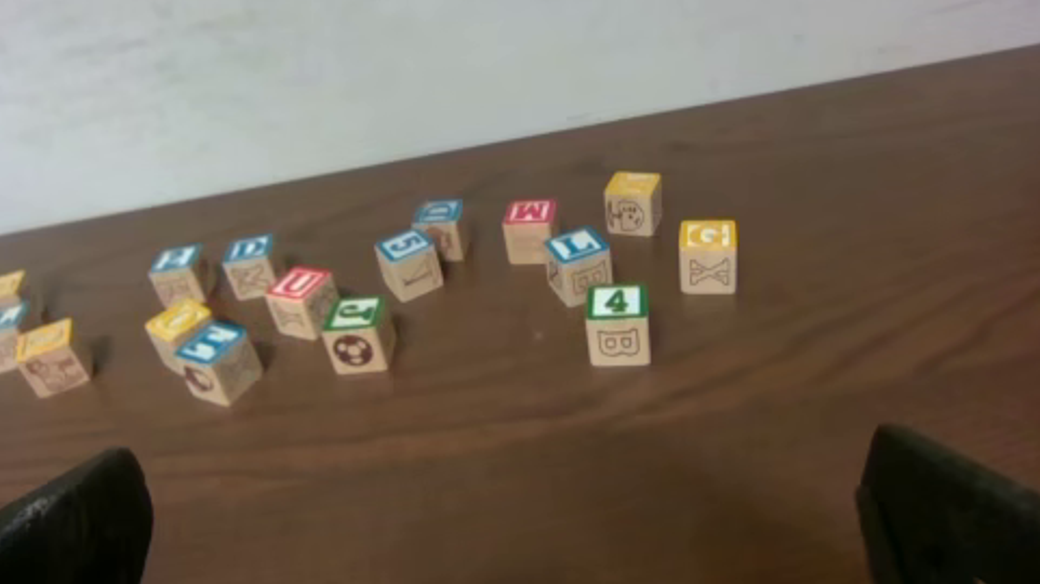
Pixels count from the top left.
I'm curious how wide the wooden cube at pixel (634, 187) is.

~3.4 centimeters

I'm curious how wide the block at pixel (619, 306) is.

~2.9 centimeters

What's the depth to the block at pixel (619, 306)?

~34.6 centimeters

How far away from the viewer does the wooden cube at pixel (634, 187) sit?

~44.7 centimeters

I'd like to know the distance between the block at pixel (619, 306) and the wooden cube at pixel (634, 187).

~12.5 centimeters

